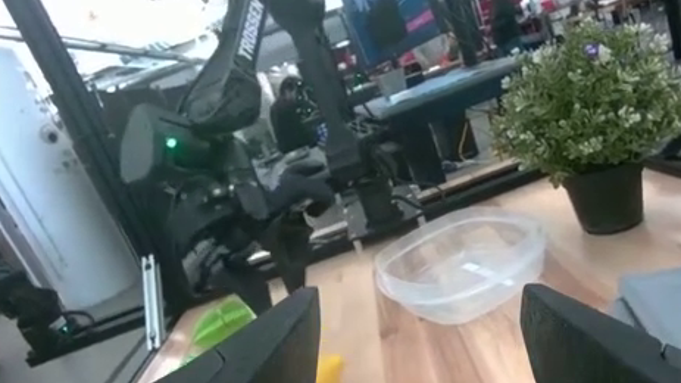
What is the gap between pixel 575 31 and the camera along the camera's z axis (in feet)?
1.491

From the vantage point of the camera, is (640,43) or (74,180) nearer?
(640,43)

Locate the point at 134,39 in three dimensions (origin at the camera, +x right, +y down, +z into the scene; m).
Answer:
(-1.749, -1.295, 4.308)

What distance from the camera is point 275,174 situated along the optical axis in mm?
488

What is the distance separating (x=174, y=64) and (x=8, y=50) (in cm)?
119.2

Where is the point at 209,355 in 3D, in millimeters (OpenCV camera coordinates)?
(-19, 25, 72)

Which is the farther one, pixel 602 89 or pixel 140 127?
pixel 140 127

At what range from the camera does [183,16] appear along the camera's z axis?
4379mm

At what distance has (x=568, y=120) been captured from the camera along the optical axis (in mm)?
440

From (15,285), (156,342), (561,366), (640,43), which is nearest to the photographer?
(561,366)

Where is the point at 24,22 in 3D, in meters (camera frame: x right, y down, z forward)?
(-0.433, -0.230, 0.704)

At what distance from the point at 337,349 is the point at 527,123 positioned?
302 millimetres

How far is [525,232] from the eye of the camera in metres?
0.501

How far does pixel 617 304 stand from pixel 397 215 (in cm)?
40.7

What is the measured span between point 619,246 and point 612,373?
0.467m

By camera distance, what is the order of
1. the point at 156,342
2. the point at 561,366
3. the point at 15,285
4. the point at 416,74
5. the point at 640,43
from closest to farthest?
the point at 561,366, the point at 640,43, the point at 156,342, the point at 15,285, the point at 416,74

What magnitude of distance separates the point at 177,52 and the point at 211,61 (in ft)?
13.915

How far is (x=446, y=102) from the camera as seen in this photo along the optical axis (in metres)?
1.095

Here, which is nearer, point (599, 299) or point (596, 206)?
point (599, 299)

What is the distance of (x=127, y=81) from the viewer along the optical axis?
4.342 meters

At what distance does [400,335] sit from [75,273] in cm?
413.7

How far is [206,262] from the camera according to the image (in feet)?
1.615

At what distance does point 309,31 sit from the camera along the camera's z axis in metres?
0.690
